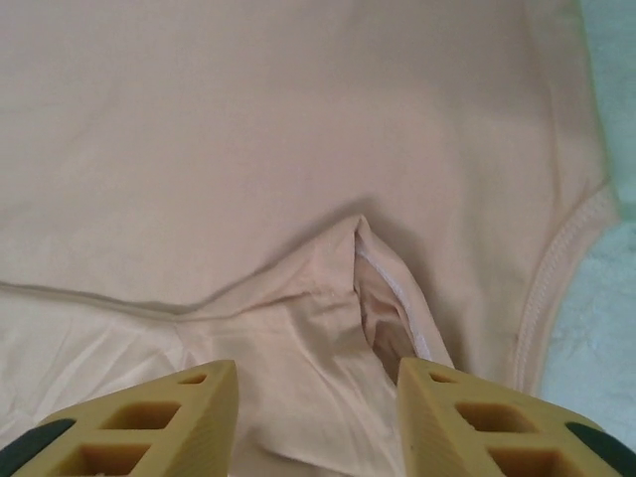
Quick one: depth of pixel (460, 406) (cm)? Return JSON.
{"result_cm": 7.0}
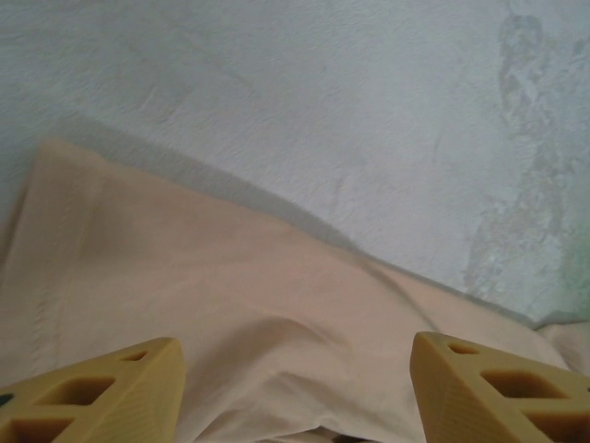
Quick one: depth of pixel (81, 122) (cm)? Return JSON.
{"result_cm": 11.6}
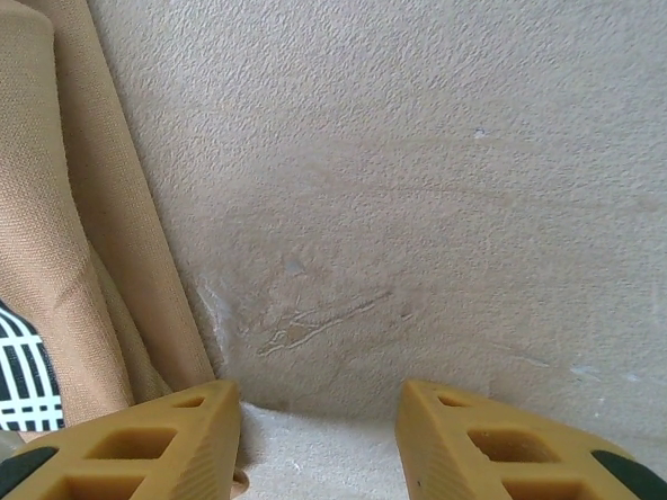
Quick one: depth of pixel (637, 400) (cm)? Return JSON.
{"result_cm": 8.3}
